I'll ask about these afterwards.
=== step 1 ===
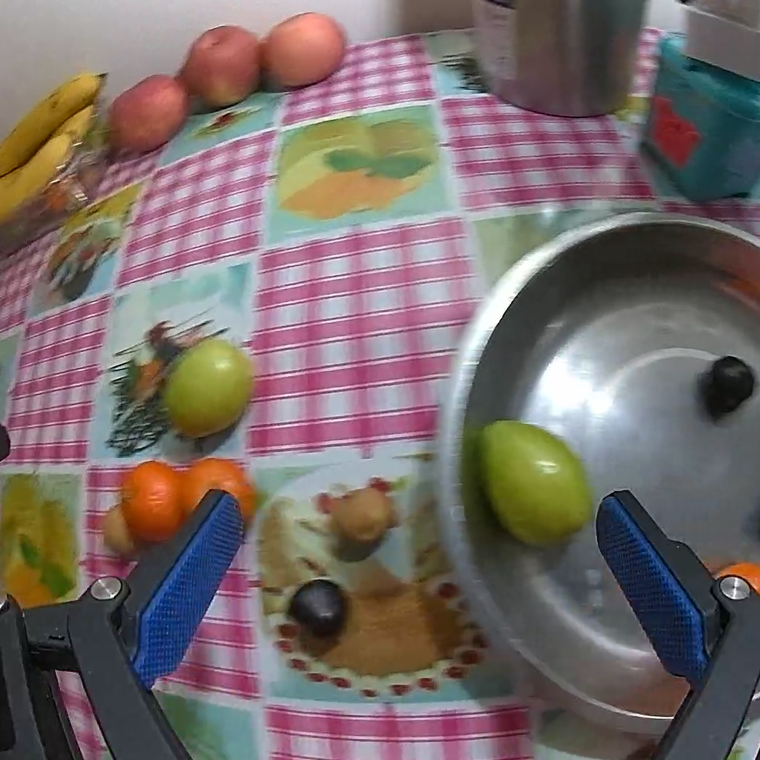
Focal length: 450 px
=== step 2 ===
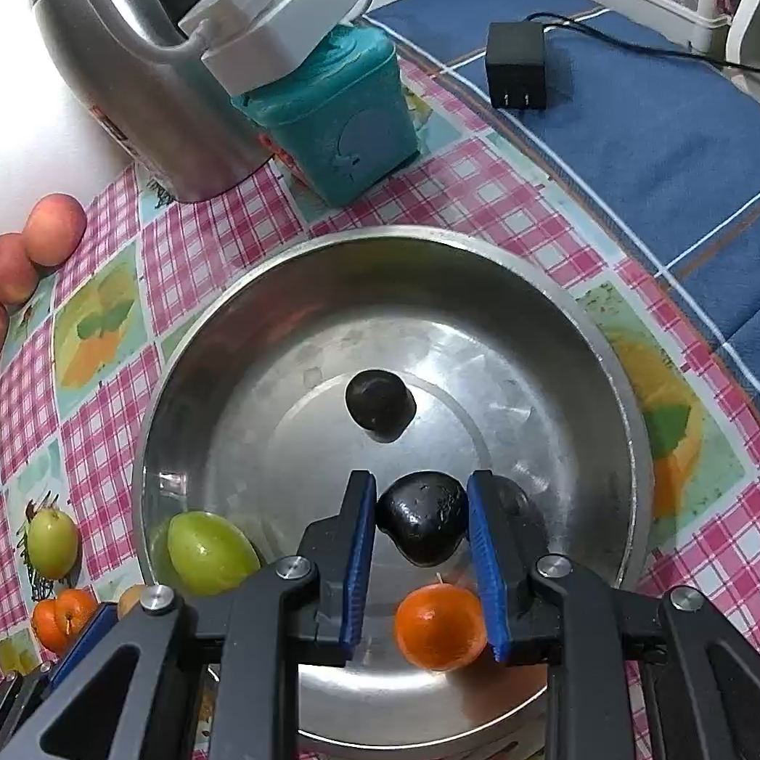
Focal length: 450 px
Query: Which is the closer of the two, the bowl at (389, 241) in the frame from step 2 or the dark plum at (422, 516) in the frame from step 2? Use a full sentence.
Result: Comparing how far the bowl at (389, 241) in the frame from step 2 and the dark plum at (422, 516) in the frame from step 2 are from the camera, the nearer is the dark plum.
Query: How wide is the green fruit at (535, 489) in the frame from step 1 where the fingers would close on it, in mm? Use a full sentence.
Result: Width-wise, the green fruit at (535, 489) in the frame from step 1 comes in at 38 millimeters.
